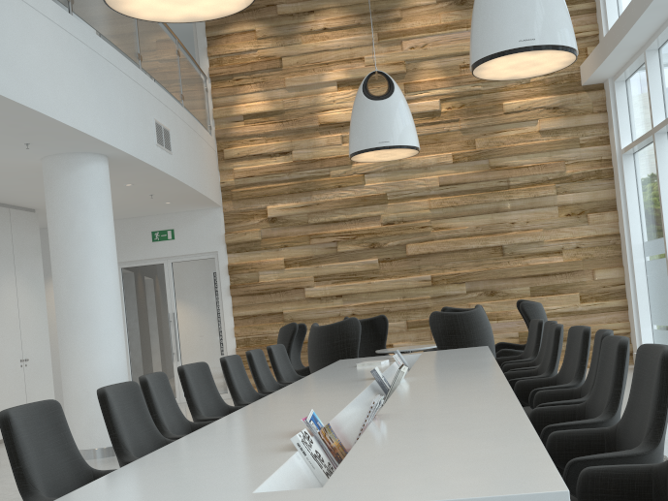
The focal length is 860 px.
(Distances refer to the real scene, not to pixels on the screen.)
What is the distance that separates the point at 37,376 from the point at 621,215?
867 centimetres

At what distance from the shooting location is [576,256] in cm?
1293

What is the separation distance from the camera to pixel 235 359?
6773mm

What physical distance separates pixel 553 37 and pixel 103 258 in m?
4.95

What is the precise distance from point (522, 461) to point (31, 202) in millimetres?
10472

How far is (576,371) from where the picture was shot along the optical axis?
5382 millimetres

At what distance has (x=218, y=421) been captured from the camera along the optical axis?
14.1 ft

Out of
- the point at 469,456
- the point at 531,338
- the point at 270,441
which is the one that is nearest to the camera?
the point at 469,456

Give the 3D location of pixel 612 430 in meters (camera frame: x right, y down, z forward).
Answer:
(1.16, 0.75, 3.50)

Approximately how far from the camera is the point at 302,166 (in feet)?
45.1

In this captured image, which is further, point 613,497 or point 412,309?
point 412,309

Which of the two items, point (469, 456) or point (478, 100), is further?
point (478, 100)

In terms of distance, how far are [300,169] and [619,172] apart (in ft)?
16.1

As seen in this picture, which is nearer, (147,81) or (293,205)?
(147,81)

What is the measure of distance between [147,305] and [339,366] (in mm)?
7372

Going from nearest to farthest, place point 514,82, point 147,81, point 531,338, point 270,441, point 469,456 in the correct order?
point 469,456
point 270,441
point 531,338
point 147,81
point 514,82

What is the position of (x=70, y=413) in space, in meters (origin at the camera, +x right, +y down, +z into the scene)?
(-2.66, 1.65, 8.78)

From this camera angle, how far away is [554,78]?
13.1 m

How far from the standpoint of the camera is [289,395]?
17.4 ft

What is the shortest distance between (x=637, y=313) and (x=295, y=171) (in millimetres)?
5694

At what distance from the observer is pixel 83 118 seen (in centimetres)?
812

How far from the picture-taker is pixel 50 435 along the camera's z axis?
368cm

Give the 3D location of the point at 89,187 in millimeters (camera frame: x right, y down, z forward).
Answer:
(-2481, -636, 8929)
